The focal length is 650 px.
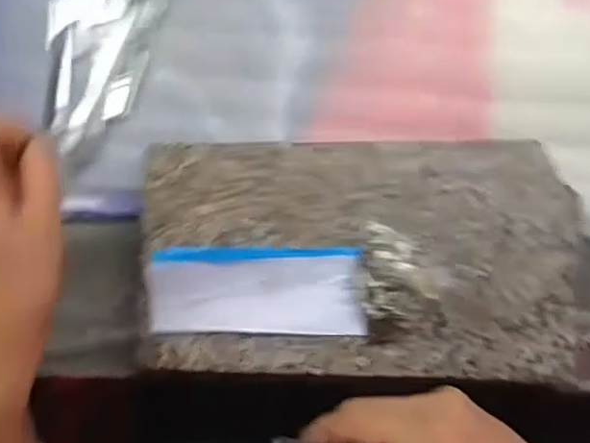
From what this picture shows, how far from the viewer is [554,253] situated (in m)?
0.361

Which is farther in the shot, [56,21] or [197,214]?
[56,21]

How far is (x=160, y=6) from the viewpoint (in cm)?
42.5

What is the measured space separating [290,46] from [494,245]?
175 millimetres

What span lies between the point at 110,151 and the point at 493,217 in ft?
0.779

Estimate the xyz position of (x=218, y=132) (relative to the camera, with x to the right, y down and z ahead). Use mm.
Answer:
(-50, -57, 416)

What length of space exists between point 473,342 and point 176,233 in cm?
17.8

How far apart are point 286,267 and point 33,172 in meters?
0.147

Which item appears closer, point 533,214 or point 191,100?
point 533,214

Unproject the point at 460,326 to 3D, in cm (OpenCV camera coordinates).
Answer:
(9.1, 5.8, 36.2)

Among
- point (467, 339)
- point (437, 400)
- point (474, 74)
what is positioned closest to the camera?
point (437, 400)

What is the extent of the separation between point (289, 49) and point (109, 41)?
11.8cm

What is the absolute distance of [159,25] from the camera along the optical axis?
1.393 feet

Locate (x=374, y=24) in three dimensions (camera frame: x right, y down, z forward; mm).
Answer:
(47, -119, 403)

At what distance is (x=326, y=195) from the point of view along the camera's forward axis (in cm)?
37.0

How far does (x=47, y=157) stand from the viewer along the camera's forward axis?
34.0cm

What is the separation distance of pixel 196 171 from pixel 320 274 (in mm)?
95

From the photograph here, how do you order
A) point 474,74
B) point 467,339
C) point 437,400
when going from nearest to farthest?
point 437,400
point 467,339
point 474,74

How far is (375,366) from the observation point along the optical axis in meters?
0.362

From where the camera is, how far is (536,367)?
1.161 ft

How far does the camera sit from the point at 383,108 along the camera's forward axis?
40.6 cm

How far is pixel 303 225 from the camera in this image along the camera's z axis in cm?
37.2

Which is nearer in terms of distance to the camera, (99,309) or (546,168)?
(546,168)
